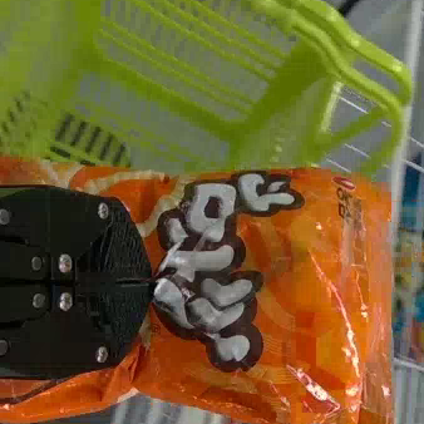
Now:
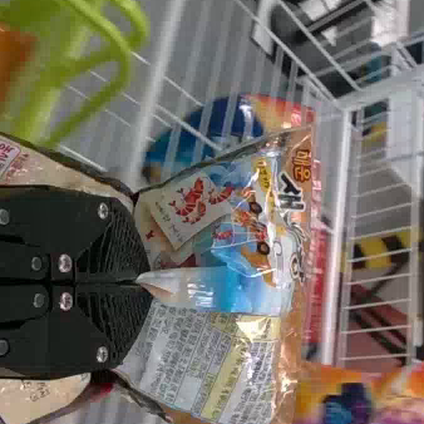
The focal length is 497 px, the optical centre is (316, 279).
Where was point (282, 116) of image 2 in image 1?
out of view
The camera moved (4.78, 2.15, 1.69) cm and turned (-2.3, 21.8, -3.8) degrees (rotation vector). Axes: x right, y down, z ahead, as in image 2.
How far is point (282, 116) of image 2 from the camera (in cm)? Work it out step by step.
Same point in image 1: out of view, so can't triangulate
Depth ≈ 54.3 cm
